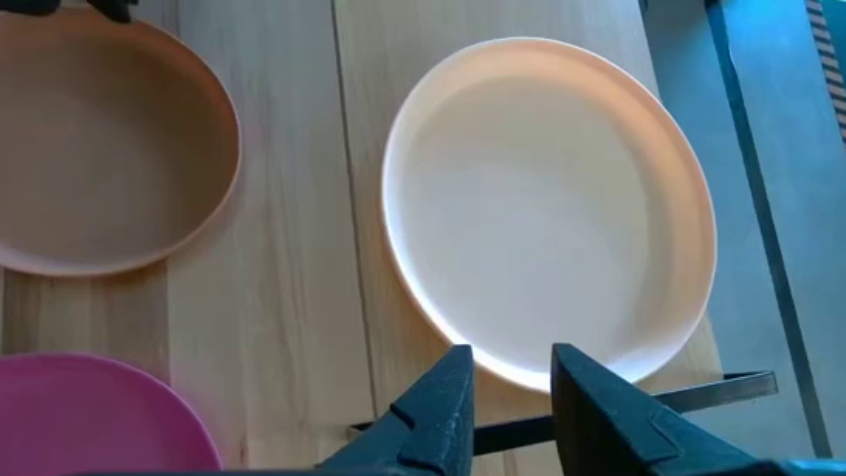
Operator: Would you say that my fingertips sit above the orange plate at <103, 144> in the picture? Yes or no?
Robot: No
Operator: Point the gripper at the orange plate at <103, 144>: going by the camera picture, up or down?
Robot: up
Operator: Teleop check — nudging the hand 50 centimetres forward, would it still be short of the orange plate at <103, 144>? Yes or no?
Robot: No
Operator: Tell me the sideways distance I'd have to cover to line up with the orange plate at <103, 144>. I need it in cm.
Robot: left by 26.2
